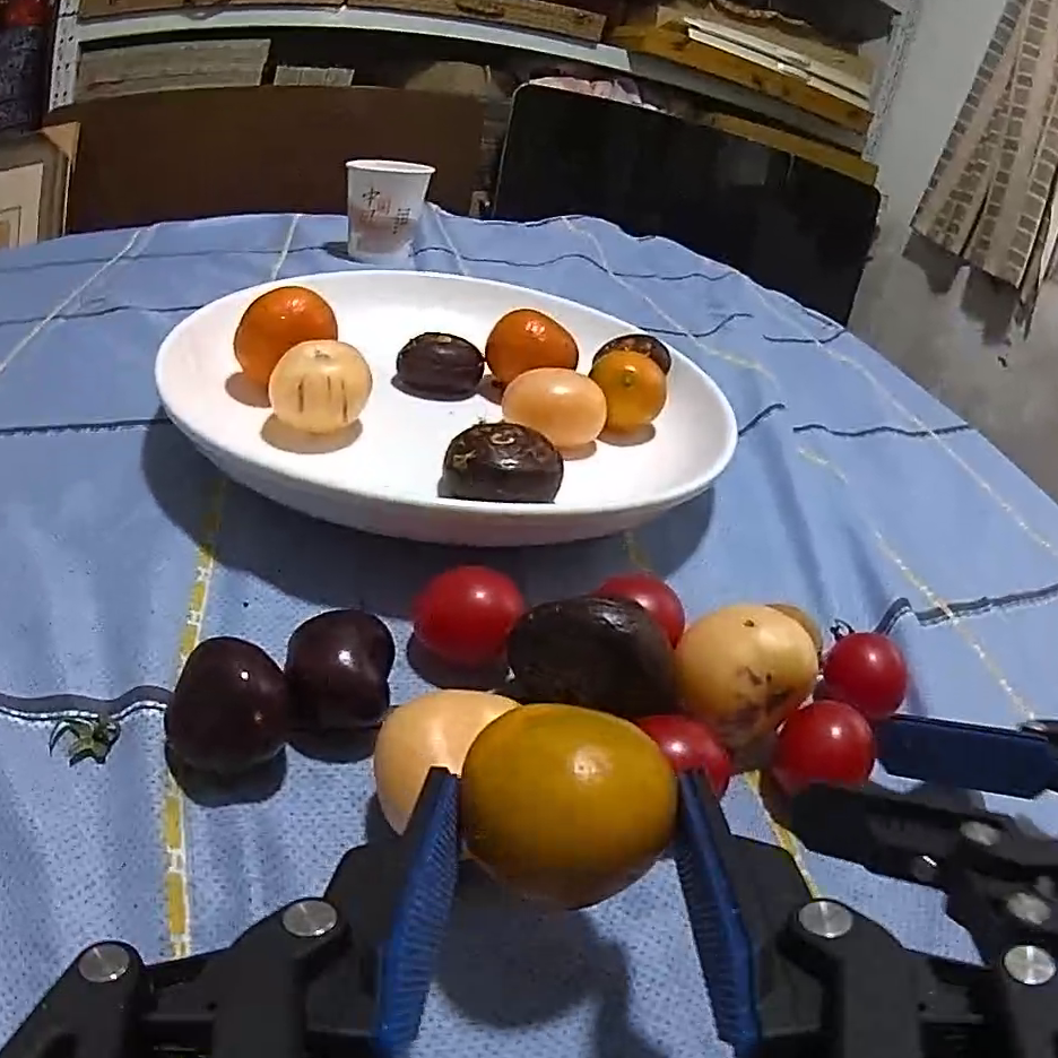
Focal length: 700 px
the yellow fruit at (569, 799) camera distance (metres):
0.106
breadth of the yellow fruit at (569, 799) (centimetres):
3.7
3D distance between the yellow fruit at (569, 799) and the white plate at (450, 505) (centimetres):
11.0
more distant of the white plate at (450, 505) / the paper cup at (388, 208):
paper cup
